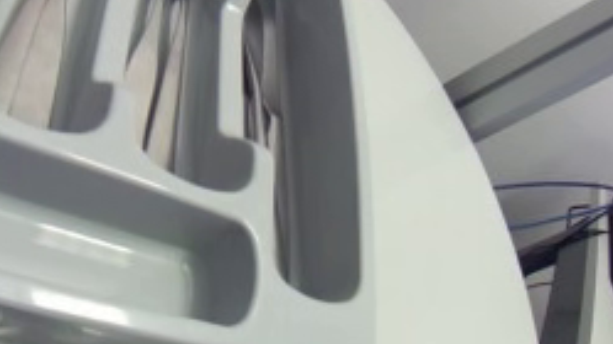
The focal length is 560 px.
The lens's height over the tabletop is 19.2 cm.
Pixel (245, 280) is 3.7 cm above the tabletop.
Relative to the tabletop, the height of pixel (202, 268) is 1.7 cm.
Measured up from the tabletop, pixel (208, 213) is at 4.2 cm.
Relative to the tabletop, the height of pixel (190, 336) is 4.0 cm.
